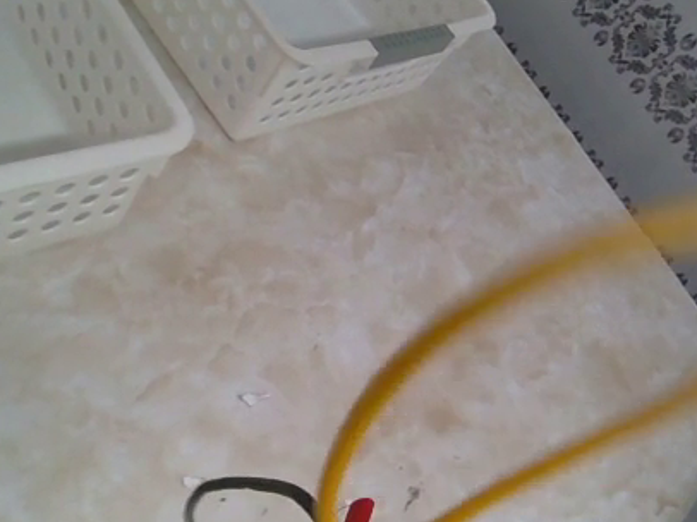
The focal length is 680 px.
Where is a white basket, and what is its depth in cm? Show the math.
Position in the image: (301, 14)
Edge pixels: (150, 23), (491, 23)
Apparent size = 491 - 150 = 341 px
True size ~ 22.4 cm
Depth = focal length * true size / apparent size = 680 * 22.4 / 341 = 44.7 cm
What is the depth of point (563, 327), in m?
0.486
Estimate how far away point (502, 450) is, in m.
0.402
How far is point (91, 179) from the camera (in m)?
0.276
